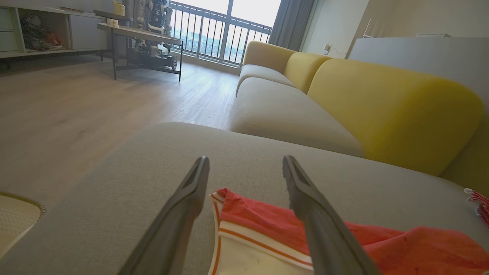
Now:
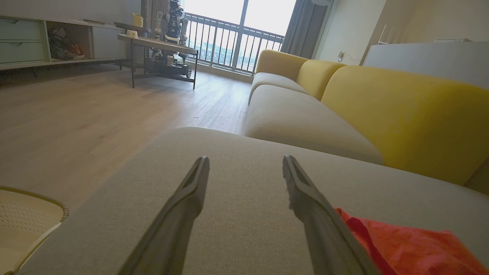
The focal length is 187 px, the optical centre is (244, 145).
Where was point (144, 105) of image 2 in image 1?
[127, 98]
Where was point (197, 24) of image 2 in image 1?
[182, 13]
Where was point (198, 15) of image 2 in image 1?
[183, 4]
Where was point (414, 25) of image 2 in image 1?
[398, 19]
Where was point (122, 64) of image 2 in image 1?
[103, 55]
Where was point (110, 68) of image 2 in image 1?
[90, 59]
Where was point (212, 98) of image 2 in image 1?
[199, 91]
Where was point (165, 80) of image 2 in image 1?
[149, 71]
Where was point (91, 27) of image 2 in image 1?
[68, 15]
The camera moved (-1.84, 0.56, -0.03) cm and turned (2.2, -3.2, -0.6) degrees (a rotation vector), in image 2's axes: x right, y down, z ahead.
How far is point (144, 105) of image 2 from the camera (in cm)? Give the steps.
In image 1: (127, 98)
Lens distortion: small
Without the rotation = (127, 98) rotated by (-2.2, 3.2, 0.6) degrees = (142, 106)
Shift in x = 142 - 144 = -2 px, too small to triangulate
Estimated depth: about 154.8 cm
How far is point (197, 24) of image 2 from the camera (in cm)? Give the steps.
In image 1: (182, 13)
Lens distortion: small
Without the rotation = (182, 13) rotated by (-2.2, 3.2, 0.6) degrees = (196, 25)
Shift in x = 196 - 197 = -1 px, too small to triangulate
Estimated depth: about 366.7 cm
